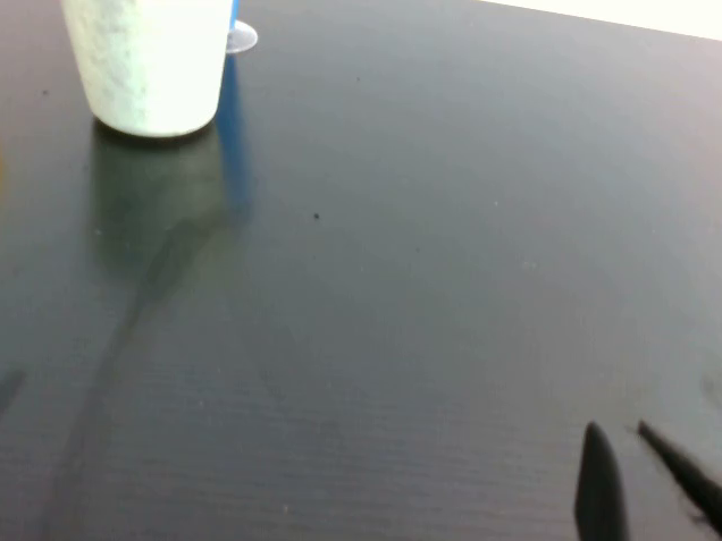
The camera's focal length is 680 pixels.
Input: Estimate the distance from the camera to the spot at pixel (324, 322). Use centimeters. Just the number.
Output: 25.9
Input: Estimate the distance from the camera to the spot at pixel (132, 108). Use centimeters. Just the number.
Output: 31.9
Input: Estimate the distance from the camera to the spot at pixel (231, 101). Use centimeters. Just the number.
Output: 37.3
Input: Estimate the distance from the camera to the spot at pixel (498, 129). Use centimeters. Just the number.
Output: 40.1
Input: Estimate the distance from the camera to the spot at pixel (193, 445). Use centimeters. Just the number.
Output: 21.0
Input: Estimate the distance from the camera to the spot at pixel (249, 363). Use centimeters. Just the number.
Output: 23.8
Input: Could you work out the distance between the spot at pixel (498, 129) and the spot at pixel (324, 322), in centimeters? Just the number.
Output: 19.8
